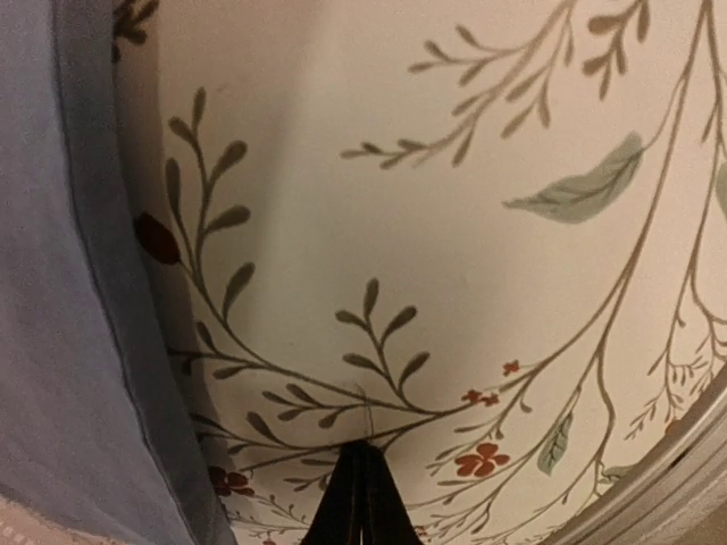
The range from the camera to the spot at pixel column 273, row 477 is 100 millimetres.
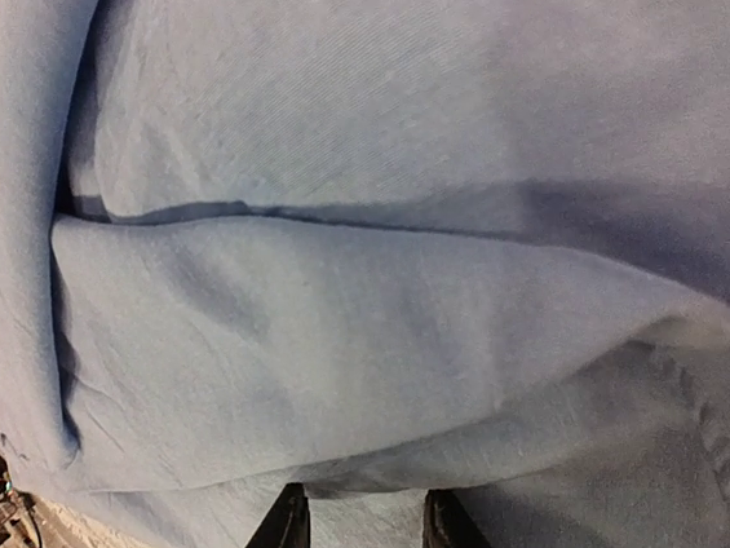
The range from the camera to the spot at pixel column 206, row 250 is 90 millimetres.
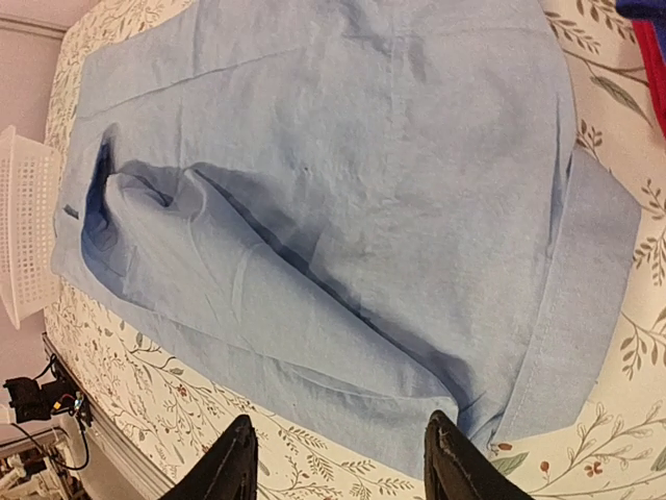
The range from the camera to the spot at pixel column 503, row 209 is 162 millimetres.
